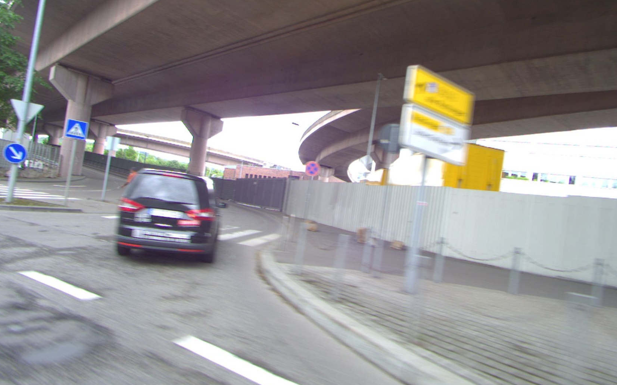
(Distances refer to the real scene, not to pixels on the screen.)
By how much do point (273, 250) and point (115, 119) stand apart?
68108mm

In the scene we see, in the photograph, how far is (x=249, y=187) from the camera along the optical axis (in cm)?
3486

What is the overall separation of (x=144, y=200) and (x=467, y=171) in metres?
12.8

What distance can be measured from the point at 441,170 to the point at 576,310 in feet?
31.4

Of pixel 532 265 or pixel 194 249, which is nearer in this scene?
pixel 194 249

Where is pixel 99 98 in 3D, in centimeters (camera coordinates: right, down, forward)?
(-2155, -937, 3857)

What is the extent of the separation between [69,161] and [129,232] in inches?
1457

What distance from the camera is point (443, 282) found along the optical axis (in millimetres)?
7516

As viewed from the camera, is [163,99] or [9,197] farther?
[163,99]

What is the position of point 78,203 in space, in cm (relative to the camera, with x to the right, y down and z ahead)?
(-940, 43, 1518)

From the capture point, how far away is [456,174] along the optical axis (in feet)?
49.4

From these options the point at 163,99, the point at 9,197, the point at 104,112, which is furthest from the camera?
the point at 104,112

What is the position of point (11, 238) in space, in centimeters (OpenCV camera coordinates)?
(-576, 87, 721)

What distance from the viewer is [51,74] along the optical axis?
36117 mm

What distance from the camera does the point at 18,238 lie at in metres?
7.26

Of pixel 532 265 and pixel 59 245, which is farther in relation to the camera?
pixel 532 265

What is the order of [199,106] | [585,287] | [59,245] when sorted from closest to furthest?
1. [59,245]
2. [585,287]
3. [199,106]

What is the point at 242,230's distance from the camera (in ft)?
45.7

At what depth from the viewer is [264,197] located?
31.2 m

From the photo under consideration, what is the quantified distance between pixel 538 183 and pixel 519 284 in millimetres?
49824

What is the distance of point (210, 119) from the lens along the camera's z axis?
4749 centimetres

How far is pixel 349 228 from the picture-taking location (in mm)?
19259

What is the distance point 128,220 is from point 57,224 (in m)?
4.82
